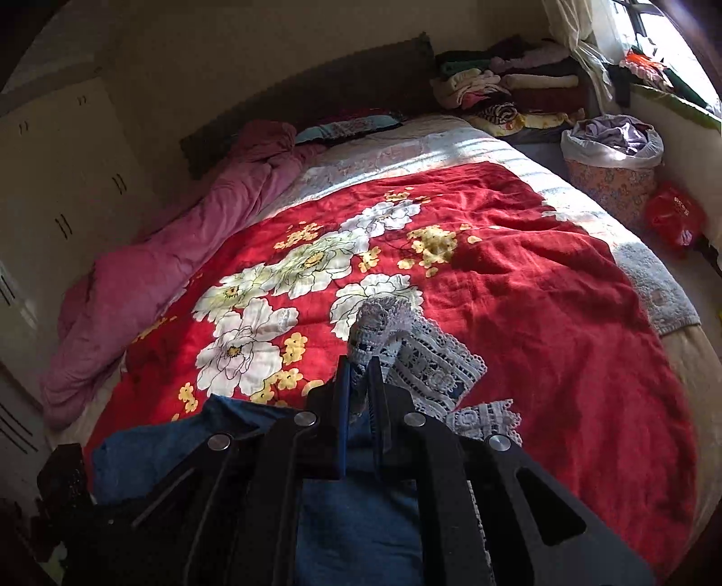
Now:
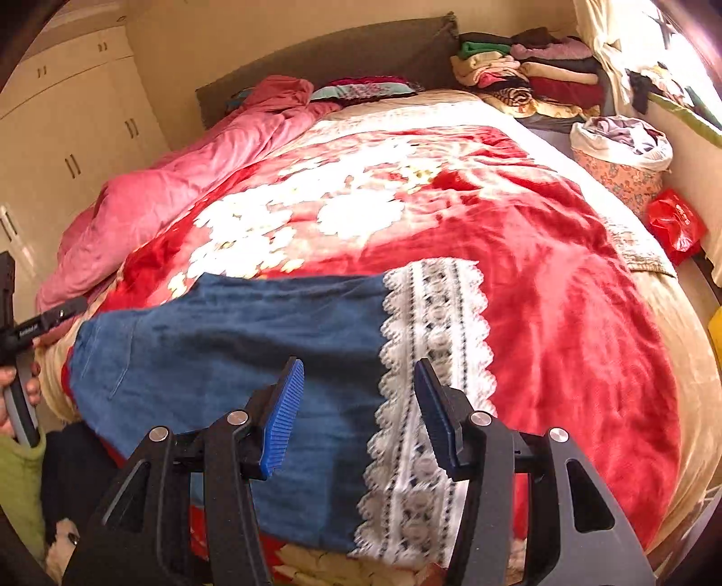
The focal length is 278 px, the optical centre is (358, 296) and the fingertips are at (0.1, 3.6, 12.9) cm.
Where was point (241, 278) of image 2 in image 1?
[259, 404]
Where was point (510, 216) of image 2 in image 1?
[545, 310]
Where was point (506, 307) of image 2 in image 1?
[547, 432]
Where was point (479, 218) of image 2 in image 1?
[514, 320]
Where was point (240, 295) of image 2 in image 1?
[262, 426]
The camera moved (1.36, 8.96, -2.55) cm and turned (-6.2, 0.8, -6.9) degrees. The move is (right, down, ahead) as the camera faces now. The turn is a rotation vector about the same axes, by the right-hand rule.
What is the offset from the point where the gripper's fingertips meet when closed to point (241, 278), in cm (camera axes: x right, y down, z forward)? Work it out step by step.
In image 1: (259, 404)
Lens distortion: too large to triangulate
Depth by eye ≈ 27.5 cm
Right of the camera ≈ -12.4 cm
Down from the camera ≈ -1.9 cm
From the fingertips = (right, down, depth) - fingertips = (-12.4, -1.9, 27.5) - (0.1, 3.6, 12.9) = (-12.5, -5.5, 14.6) cm
Would the fingertips close on that exact spot? no
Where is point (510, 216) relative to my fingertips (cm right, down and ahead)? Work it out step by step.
In image 1: (545, 310)
Lens distortion: too large to triangulate
Depth by eye ≈ 23.9 cm
Right of the camera ≈ 15.1 cm
Down from the camera ≈ -8.0 cm
From the fingertips = (right, down, depth) - fingertips = (15.1, -8.0, 23.9) - (0.1, 3.6, 12.9) = (15.0, -11.6, 11.0) cm
Would the fingertips close on that exact spot? no
